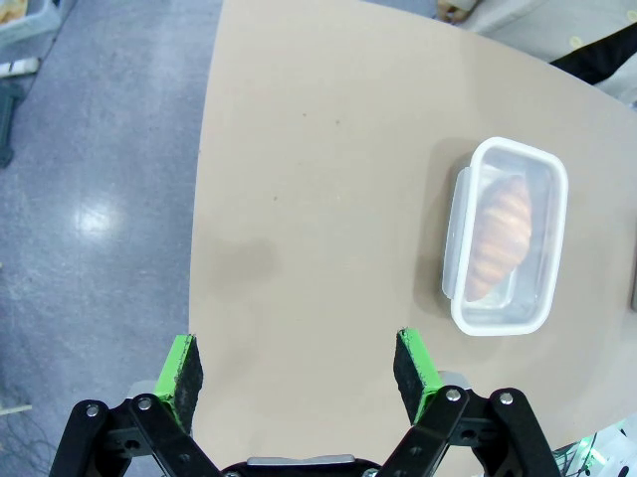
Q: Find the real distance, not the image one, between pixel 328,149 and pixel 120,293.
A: Somewhere around 1.132 metres.
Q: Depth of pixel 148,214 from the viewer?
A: 1.155 metres, roughly.
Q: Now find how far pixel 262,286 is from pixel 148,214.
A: Straight line: 0.976 metres.
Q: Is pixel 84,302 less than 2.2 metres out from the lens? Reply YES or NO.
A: YES
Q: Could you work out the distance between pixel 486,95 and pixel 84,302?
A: 1.392 metres
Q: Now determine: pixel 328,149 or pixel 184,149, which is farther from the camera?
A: That would be pixel 184,149.
